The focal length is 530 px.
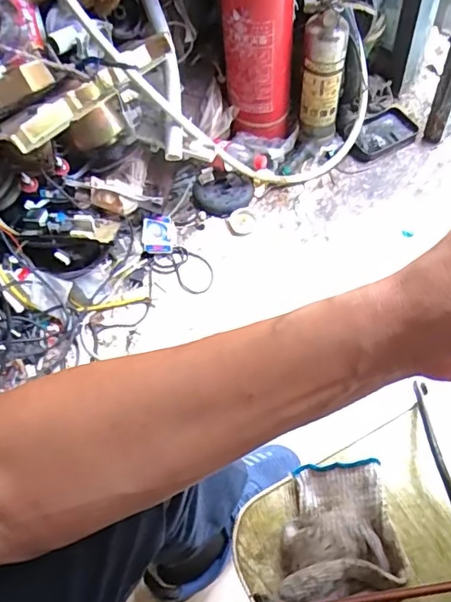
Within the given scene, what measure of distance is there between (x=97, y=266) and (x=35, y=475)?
31.31 inches

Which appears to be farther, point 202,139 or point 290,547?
point 202,139

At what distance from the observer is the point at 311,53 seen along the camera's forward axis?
1.069 meters

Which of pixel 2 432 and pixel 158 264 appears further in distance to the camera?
pixel 158 264

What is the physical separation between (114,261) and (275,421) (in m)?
0.849

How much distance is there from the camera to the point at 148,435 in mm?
272

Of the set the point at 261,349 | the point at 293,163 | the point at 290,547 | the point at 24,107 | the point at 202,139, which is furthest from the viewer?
the point at 293,163

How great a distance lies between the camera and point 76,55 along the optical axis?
987 millimetres

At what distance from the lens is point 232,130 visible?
3.997 ft

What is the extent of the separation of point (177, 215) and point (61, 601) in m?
0.899

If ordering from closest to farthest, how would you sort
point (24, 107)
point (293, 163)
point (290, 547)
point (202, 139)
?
point (290, 547) < point (24, 107) < point (202, 139) < point (293, 163)

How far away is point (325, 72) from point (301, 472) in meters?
0.960

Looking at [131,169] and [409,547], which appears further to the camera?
[131,169]

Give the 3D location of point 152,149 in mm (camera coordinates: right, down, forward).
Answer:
(-147, -307, 1082)

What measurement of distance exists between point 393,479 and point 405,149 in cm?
102.5

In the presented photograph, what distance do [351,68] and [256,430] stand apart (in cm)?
108.7

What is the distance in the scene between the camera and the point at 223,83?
1148 millimetres

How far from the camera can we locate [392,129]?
4.153 feet

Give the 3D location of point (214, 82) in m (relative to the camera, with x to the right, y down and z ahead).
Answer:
(-0.021, -0.473, 1.142)

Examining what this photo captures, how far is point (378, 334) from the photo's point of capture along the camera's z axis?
9.67 inches

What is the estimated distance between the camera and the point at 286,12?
99.4 cm

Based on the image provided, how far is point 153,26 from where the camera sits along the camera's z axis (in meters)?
1.017

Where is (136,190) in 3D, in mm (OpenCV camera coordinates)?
(-177, -225, 1081)
